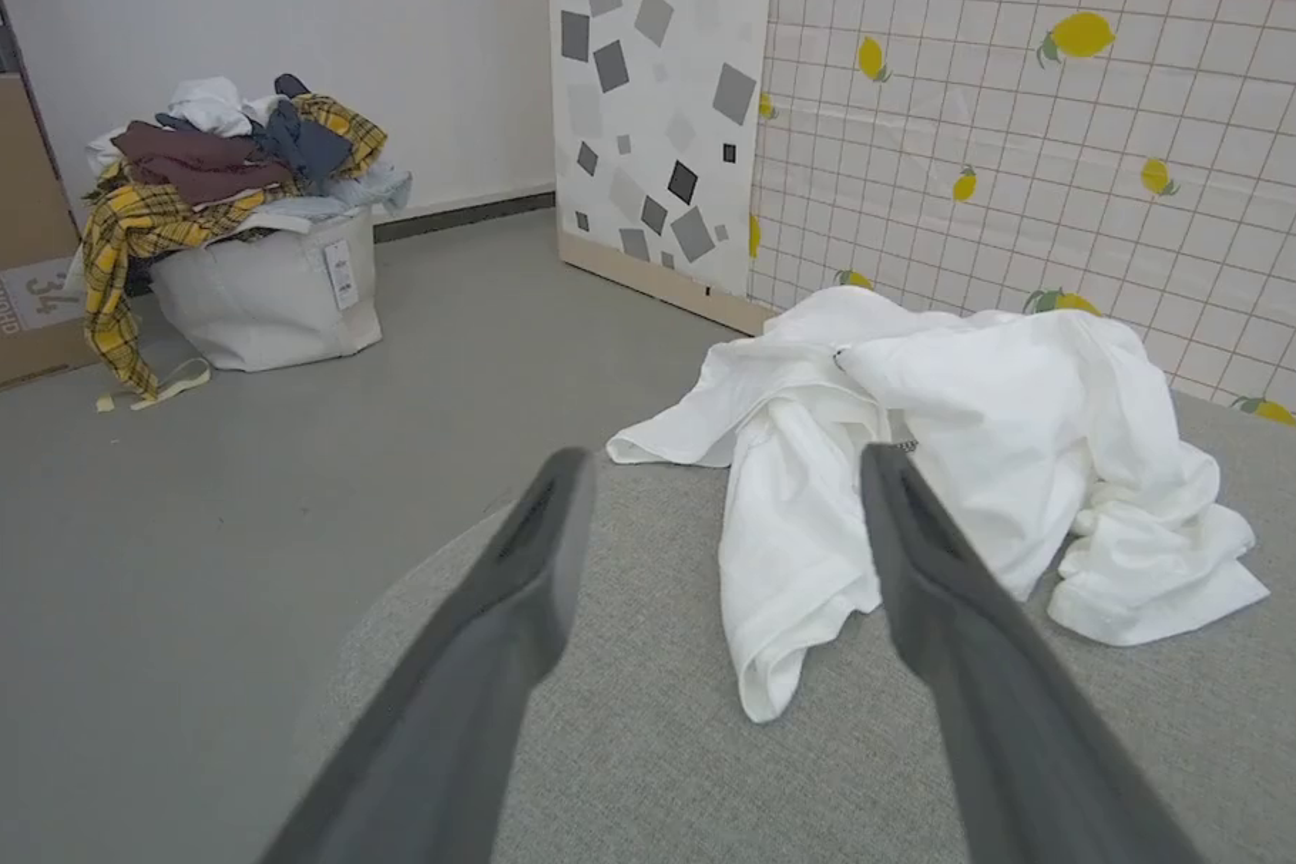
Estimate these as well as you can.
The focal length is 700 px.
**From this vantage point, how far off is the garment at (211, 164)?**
~40.1 in

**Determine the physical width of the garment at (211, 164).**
~4.2 in

